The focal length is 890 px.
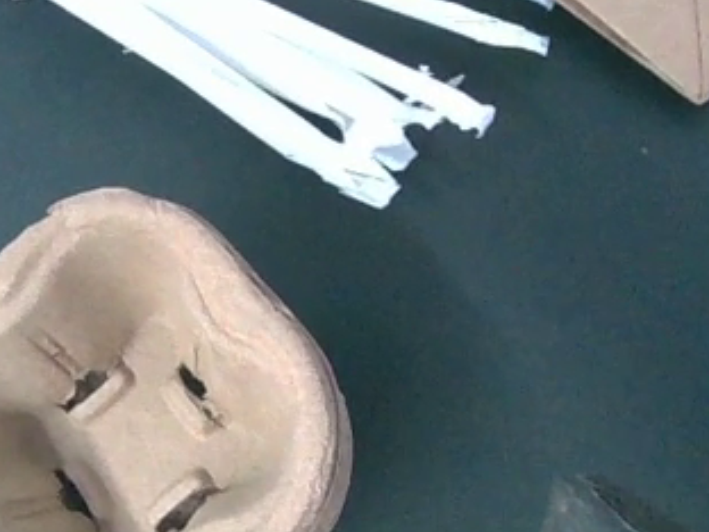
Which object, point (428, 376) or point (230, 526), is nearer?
point (230, 526)

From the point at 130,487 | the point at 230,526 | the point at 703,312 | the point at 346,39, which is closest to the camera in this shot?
the point at 230,526

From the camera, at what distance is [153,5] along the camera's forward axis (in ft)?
1.039

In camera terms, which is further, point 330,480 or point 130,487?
point 130,487

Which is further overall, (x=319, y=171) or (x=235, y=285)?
(x=319, y=171)

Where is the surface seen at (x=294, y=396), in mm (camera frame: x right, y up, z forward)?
(-14, -30, 206)

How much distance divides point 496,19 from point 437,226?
7.7cm

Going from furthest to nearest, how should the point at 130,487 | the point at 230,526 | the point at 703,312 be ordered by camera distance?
the point at 703,312
the point at 130,487
the point at 230,526

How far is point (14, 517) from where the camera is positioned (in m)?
0.216

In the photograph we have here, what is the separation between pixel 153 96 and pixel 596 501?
26.0 cm

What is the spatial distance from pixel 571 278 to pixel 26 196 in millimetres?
189

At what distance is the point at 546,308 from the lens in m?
0.276

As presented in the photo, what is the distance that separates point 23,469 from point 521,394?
14.2cm

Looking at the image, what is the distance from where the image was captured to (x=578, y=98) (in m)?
0.298

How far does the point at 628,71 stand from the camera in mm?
300

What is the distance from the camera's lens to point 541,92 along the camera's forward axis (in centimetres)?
30.1

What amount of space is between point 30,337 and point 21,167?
0.113m

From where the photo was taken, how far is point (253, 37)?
0.310m

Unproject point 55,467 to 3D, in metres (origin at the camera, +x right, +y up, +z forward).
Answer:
(-0.084, -0.057, 0.243)

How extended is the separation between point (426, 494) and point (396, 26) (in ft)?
0.520

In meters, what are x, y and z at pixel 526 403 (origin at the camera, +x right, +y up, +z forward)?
(0.048, -0.039, 0.268)

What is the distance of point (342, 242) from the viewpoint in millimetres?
291

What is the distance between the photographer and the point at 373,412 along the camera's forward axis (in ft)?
0.891
